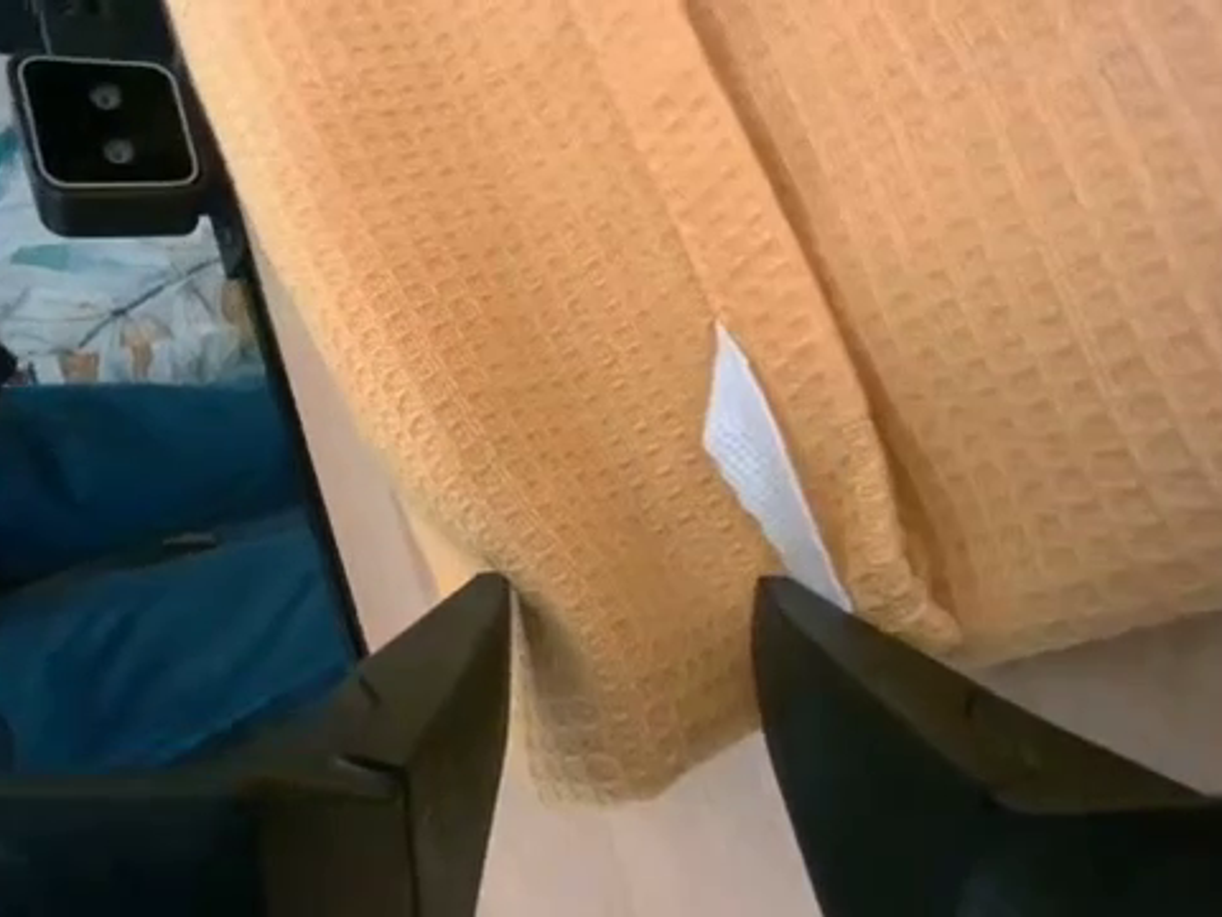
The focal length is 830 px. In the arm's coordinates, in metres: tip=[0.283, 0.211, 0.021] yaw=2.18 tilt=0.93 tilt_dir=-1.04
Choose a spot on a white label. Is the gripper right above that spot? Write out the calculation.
White label: pixel (767, 472)
Going straight down, the gripper lands at: (640, 603)
Offset right in the image ≈ 0.010 m
Offset up in the image ≈ 0.018 m
Image right, in the arm's axes = (cos(yaw), sin(yaw)) = (cos(2.18), sin(2.18)) = (-0.572, 0.820)
Image up, in the arm's axes = (-sin(yaw), cos(yaw)) = (-0.820, -0.572)
Move = offset right × image right + offset up × image up = 0.010 × (-0.572, 0.820) + 0.018 × (-0.820, -0.572) = (-0.020, -0.002) m
Target = tip + move = (0.283, 0.211) + (-0.020, -0.002) = (0.263, 0.209) m
Length of the move = √((-0.020)² + (-0.002)²) = 0.02010 m
Lined up (within 0.02 m)? 0.02010 ≥ 0.02, so no
